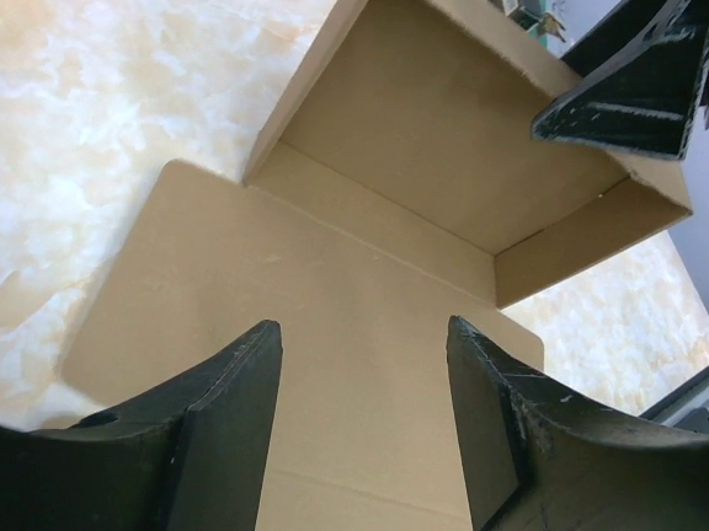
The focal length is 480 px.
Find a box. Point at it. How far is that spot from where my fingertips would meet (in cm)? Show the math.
Where the fingertips would meet: pixel (362, 330), depth ≈ 14.9 cm
Box: pixel (404, 207), depth ≈ 43.6 cm
Forward = object depth − fingertip depth = 43.6 − 14.9 = 28.7 cm
Right of the fingertips ≈ 4.0 cm
Down from the fingertips ≈ -7.5 cm
Distance = √(forward² + right² + down²) = √(28.7² + 4.0² + (-7.5)²) = 29.9 cm
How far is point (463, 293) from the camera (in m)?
0.44
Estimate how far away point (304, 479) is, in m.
0.31
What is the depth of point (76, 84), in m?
0.33
